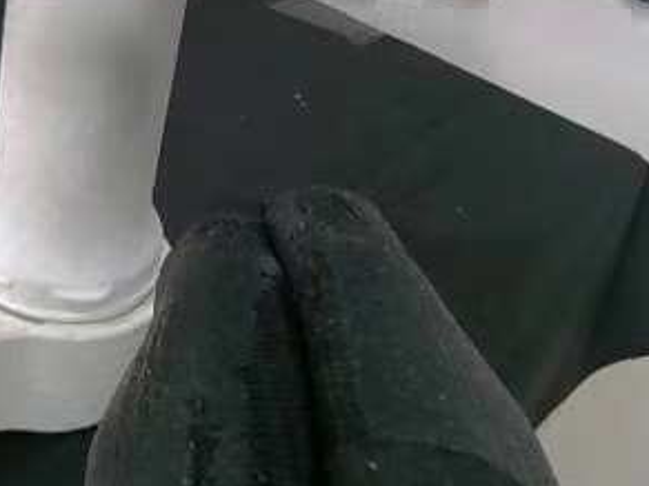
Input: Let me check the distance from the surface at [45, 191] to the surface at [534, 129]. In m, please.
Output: About 0.307 m, straight-line.
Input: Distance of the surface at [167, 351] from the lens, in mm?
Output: Close to 70 mm.
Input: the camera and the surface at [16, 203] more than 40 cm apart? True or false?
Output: False.
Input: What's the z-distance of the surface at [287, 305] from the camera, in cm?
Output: It's roughly 7.5 cm from the lens.
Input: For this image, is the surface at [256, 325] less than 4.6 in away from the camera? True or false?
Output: True.
